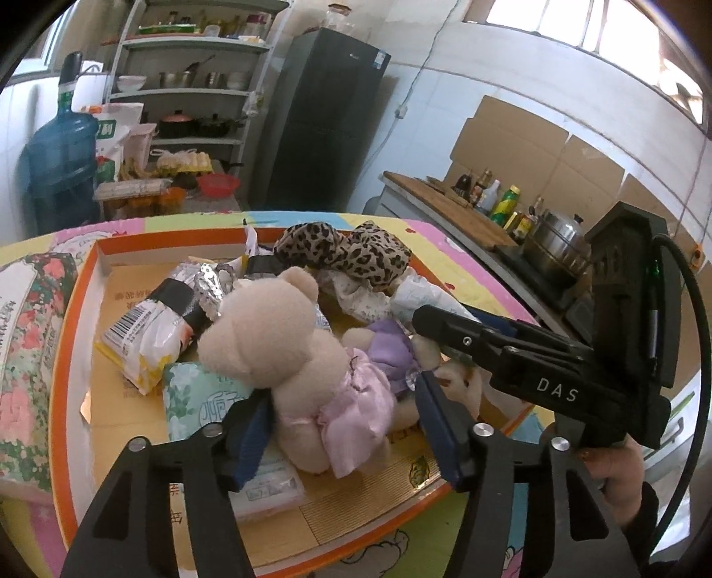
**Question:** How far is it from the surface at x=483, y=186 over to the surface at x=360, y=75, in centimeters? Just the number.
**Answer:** 108.3

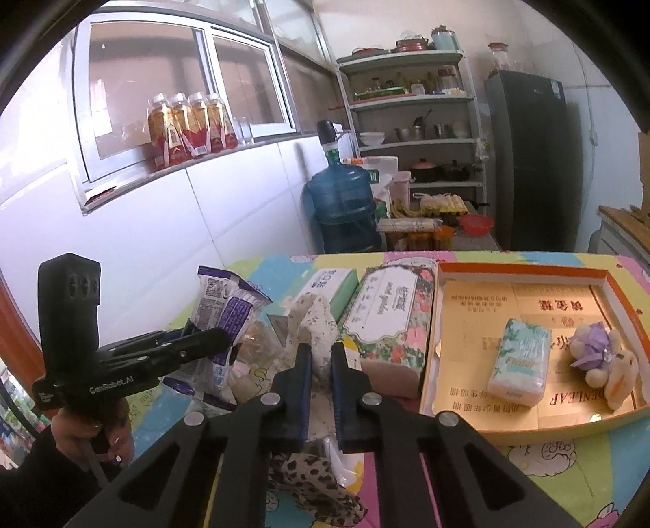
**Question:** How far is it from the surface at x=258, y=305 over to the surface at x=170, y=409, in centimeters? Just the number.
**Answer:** 20.0

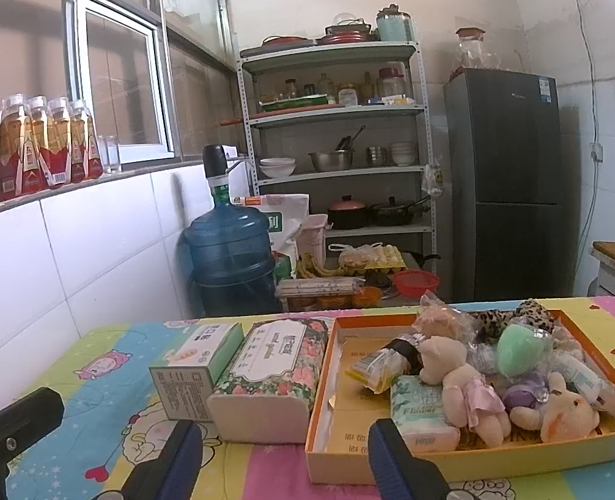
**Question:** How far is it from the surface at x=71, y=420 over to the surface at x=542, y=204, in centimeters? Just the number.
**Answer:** 222.1

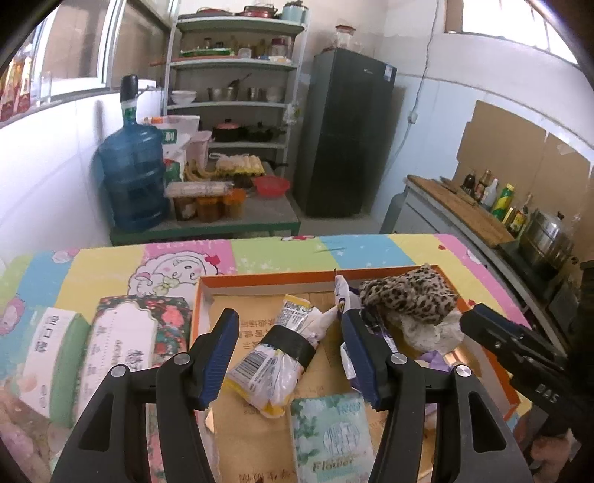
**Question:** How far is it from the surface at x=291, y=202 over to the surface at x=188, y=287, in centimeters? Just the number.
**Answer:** 201.4

